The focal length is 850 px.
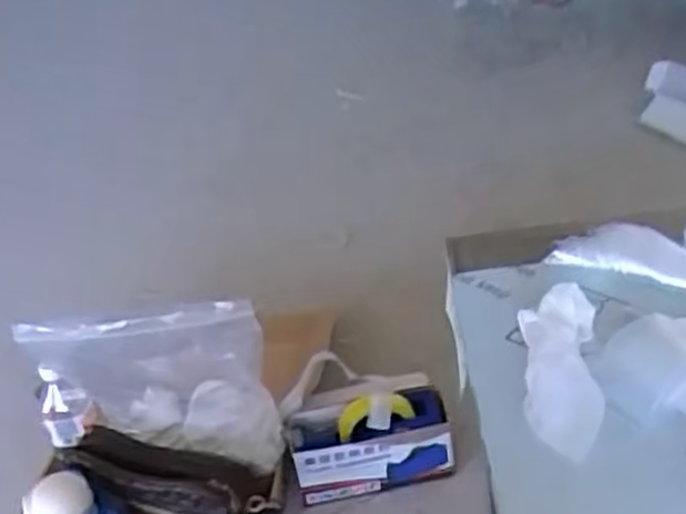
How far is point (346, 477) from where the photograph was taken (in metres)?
1.122

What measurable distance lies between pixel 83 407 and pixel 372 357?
0.463 meters

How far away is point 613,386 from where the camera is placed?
2.006 feet

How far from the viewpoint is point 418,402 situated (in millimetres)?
1114

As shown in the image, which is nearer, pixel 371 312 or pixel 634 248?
pixel 634 248

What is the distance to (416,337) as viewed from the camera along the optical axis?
1381 millimetres

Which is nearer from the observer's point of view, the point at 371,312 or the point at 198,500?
the point at 198,500

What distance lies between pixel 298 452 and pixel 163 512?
0.180 metres

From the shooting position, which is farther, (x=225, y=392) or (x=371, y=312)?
(x=371, y=312)

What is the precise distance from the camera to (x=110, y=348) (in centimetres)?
99.5

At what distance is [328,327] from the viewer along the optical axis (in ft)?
4.464

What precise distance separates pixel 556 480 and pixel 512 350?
0.130 metres

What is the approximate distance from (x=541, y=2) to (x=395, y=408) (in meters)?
1.846

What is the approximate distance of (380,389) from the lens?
1.162 m

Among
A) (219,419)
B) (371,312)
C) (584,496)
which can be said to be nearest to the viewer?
(584,496)

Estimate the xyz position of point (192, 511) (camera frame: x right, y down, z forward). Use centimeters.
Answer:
(-17.6, 29.7, 100.2)

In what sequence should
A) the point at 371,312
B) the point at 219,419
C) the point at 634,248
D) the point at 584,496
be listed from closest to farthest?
the point at 584,496, the point at 634,248, the point at 219,419, the point at 371,312

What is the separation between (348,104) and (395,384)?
126.6cm

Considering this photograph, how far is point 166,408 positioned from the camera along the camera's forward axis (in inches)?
44.49

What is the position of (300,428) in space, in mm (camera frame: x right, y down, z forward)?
(-56, 226, 1130)

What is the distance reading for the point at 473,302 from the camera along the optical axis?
2.415ft

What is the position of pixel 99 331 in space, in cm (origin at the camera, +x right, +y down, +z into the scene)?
(-27.6, 8.5, 97.5)

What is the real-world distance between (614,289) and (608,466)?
0.608 ft
